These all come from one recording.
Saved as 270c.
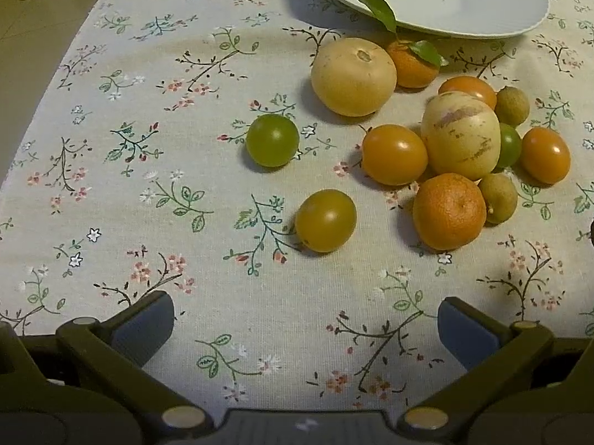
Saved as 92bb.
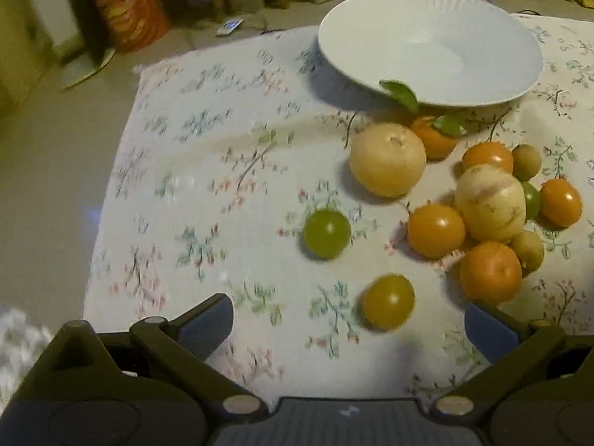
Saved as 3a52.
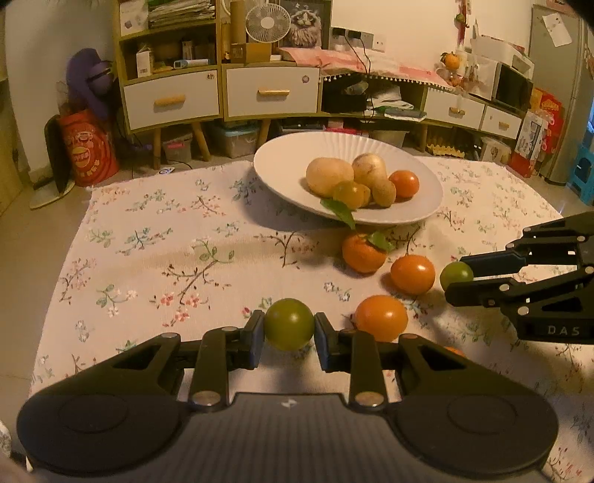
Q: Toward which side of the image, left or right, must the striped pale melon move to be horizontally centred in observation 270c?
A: left
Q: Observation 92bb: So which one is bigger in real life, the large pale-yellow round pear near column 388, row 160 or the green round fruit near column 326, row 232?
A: large pale-yellow round pear
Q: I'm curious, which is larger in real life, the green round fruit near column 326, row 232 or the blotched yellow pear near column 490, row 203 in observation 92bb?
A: blotched yellow pear
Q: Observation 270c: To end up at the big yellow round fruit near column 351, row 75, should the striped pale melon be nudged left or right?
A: left
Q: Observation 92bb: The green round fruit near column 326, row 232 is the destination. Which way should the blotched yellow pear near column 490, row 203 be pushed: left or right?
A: left
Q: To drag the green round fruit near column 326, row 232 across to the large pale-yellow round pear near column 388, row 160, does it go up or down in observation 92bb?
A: up
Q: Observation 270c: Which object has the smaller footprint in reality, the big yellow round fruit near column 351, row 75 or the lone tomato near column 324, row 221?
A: lone tomato
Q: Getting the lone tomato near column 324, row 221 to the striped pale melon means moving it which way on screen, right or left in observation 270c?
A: right
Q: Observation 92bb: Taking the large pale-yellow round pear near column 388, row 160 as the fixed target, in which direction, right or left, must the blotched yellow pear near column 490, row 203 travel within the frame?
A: left
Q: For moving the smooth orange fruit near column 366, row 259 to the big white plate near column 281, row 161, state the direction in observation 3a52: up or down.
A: up
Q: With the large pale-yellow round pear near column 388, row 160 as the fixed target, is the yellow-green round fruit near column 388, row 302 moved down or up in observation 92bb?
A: up
